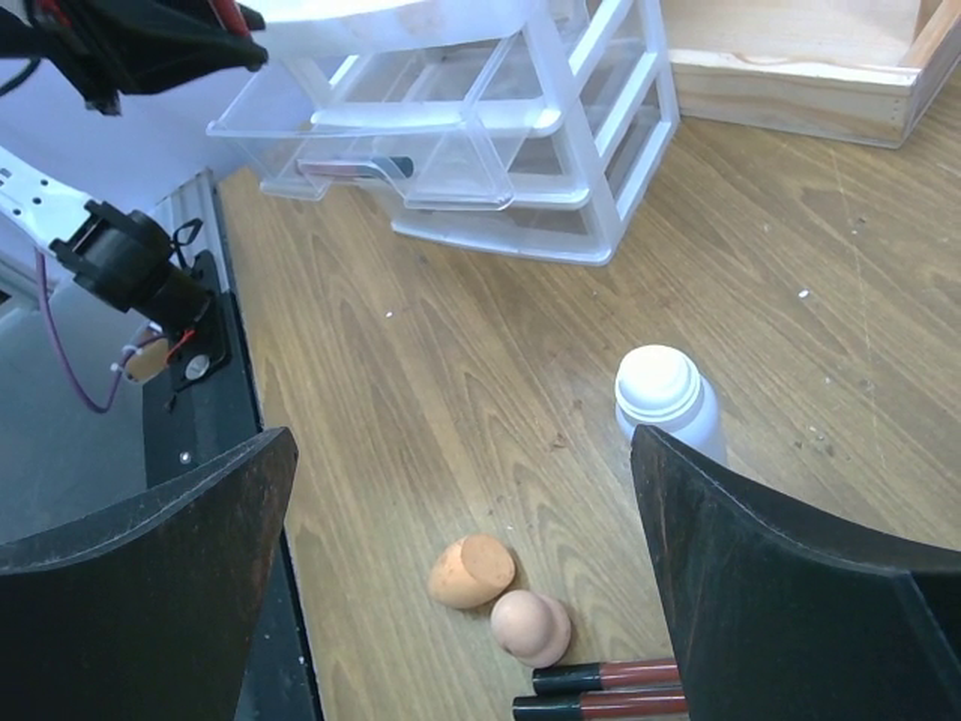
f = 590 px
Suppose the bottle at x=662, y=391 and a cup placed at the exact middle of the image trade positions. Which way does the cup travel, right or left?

right

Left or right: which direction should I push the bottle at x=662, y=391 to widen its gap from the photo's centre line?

right

